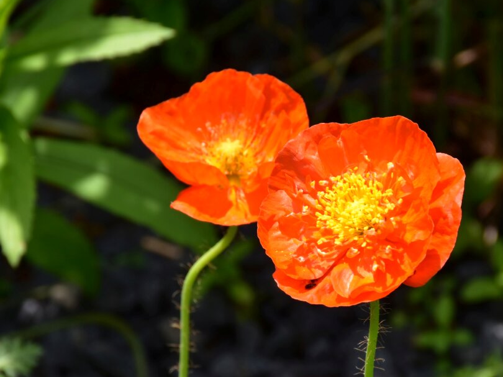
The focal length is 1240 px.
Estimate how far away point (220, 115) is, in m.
0.42
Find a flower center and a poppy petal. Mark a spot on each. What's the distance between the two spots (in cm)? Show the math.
Flower center: pixel (353, 207), depth ≈ 38.9 cm
Poppy petal: pixel (443, 219), depth ≈ 37.7 cm
Difference across the image ≈ 2.7 cm
Depth difference = 38.9 - 37.7 = 1.2 cm
Distance = sqrt(difference across the image^2 + depth difference^2) = sqrt(2.7^2 + 1.2^2) = 3.0 cm
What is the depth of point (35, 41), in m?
0.57
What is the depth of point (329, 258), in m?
0.39
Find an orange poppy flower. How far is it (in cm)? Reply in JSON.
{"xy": [360, 211], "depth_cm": 38.7}
